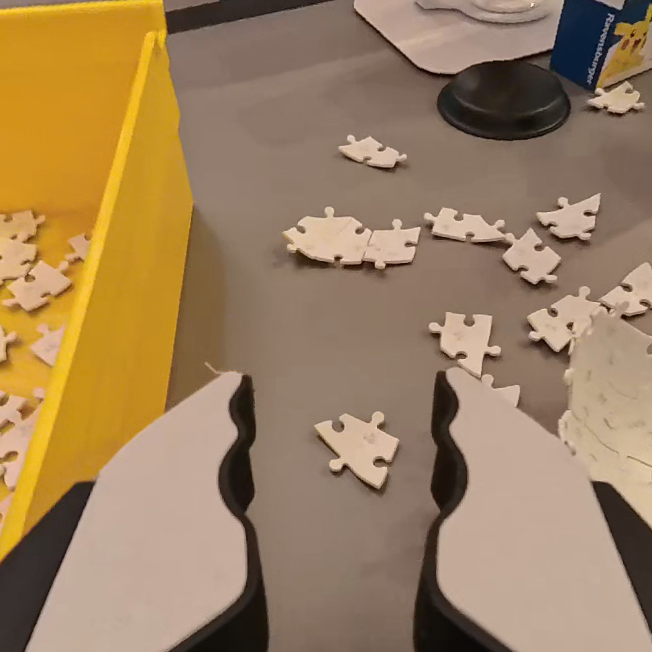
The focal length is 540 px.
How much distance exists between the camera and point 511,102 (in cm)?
38.9

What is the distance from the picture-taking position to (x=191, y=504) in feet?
0.272

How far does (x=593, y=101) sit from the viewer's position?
1.314 feet

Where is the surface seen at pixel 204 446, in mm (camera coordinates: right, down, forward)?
(-22, 23, 98)

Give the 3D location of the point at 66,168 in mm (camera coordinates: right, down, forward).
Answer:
(-150, -85, 339)

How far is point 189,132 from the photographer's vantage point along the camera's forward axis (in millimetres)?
415

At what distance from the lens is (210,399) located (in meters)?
0.113

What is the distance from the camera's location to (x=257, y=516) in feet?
0.690

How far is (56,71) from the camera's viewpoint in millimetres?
306

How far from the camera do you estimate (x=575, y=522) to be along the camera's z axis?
77 mm

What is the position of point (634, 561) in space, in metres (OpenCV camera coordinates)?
(0.044, 0.034, 0.070)

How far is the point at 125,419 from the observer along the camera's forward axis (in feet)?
0.616
